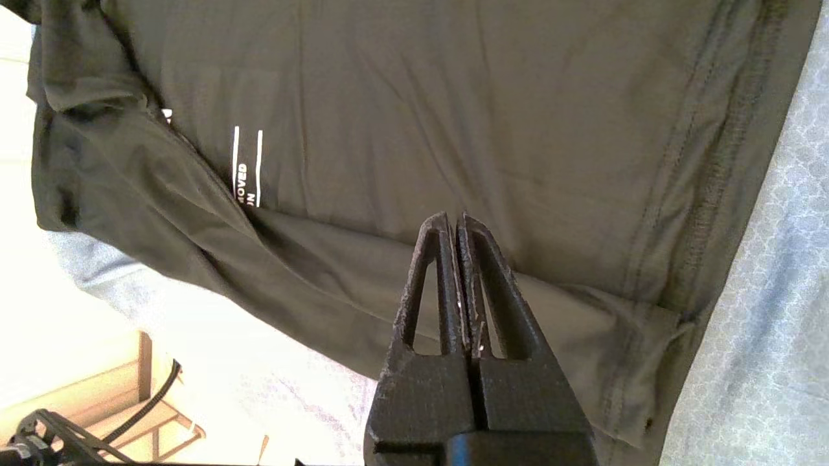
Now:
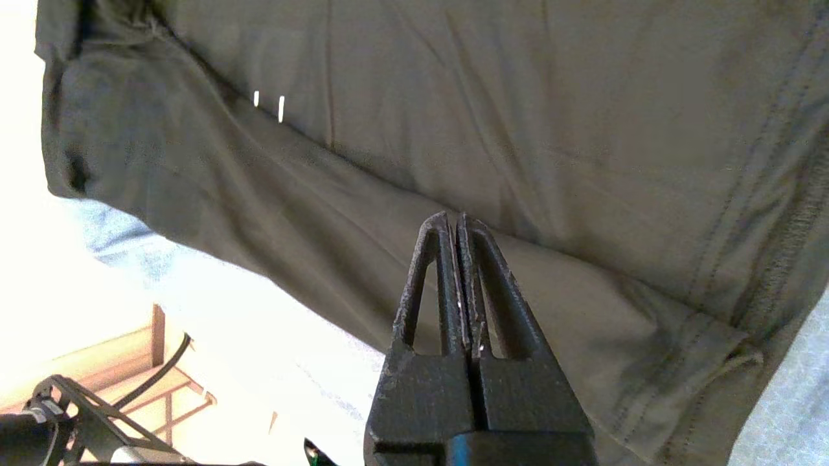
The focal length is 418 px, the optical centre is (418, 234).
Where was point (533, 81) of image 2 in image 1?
[478, 111]
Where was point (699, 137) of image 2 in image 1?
[617, 156]
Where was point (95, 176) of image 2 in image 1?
[84, 209]
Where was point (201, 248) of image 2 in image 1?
[187, 273]
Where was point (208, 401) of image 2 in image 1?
[197, 435]
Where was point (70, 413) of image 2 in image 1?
[55, 447]
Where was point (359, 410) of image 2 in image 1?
[341, 422]
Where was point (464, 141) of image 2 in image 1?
[422, 165]
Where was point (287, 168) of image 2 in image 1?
[266, 195]
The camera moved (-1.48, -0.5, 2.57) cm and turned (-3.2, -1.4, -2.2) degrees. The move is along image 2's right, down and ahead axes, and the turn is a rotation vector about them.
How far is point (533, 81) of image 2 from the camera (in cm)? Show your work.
In image 1: (478, 111)
Lens distortion: small
Without the rotation = (478, 111) rotated by (3.2, 1.4, 2.2) degrees = (495, 87)
Shift in x = 495 - 533 = -38 px
Pixels from centre = 495 - 418 = 77 px
Depth = (focal length × move right - pixels from centre × move ahead) / shift = (418 × (-1.48) - 77 × 2.57) / (-38) = (-618.64 - 197.89) / (-38) = -816.53 / (-38) = 21.5 cm
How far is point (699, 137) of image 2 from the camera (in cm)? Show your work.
In image 1: (617, 156)
Lens distortion: small
Without the rotation = (617, 156) rotated by (3.2, 1.4, 2.2) degrees = (635, 139)
Shift in x = 635 - 699 = -64 px
Pixels from centre = 635 - 418 = 217 px
Depth = (focal length × move right - pixels from centre × move ahead) / shift = (418 × (-1.48) - 217 × 2.57) / (-64) = (-618.64 - 557.69) / (-64) = -1176.33 / (-64) = 18.4 cm
